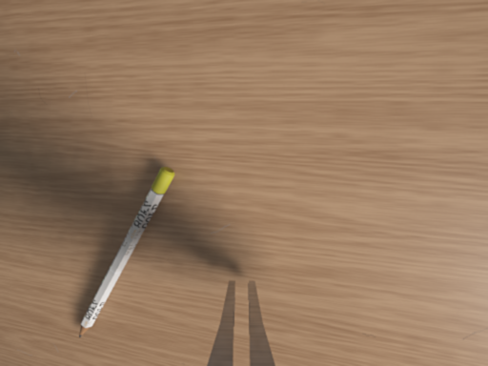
- What's the spacing between the jaw tips and the pencil in cm? Tell me briefly.
- Estimated at 6.3 centimeters.
- What's the forward offset of the spot at pixel (5, 79) from the fingertips along the tool axis in cm? Tell me briefly.
- Approximately 6.8 centimeters.
- How far from the tips of my gripper is the spot at pixel (78, 197) in cm? Tell me briefly.
- Close to 10.3 centimeters.
- Are my finger tips less than 4 centimeters off from the spot at pixel (244, 234)?
- Yes.
- For alignment with the spot at pixel (5, 79), what lateral step should the arm take in cm? Tell me briefly.
- Close to 12.8 centimeters to the left.
